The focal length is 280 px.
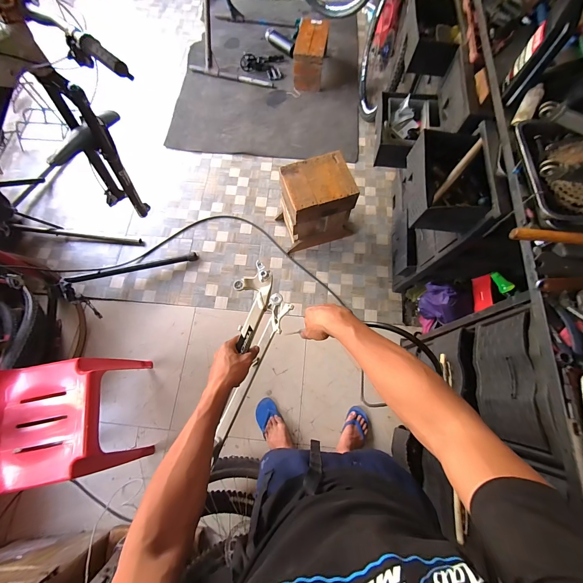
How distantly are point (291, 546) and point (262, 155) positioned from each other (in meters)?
1.949

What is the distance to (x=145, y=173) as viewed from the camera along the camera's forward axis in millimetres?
1703

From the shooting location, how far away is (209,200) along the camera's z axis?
1.709 meters

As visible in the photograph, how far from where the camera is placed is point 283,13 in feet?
6.949

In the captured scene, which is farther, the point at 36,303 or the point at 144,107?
the point at 144,107

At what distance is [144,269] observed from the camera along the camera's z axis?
156.4 centimetres

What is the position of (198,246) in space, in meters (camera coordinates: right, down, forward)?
(-0.529, -0.256, 1.606)

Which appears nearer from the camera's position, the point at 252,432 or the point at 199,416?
the point at 199,416

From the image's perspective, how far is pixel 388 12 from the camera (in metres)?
1.932

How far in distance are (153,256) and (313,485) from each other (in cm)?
148.3

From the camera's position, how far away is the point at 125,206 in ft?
5.492

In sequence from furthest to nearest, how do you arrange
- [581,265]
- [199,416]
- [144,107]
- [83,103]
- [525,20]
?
[144,107] > [525,20] > [83,103] > [581,265] > [199,416]

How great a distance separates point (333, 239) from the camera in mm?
1625

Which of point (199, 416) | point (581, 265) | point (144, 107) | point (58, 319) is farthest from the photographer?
point (144, 107)

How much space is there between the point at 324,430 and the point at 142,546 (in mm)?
1119

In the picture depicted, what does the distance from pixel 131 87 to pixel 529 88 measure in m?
2.186

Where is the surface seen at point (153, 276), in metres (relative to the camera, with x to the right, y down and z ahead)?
(-0.763, -0.084, 1.557)

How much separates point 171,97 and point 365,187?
1449mm

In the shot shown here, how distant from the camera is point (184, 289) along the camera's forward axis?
1533 millimetres

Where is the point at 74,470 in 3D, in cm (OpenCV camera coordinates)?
(-68.7, 56.6, 89.3)

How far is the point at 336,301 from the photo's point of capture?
4.949 ft

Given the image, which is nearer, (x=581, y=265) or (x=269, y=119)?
(x=581, y=265)

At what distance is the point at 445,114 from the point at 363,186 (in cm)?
65.4
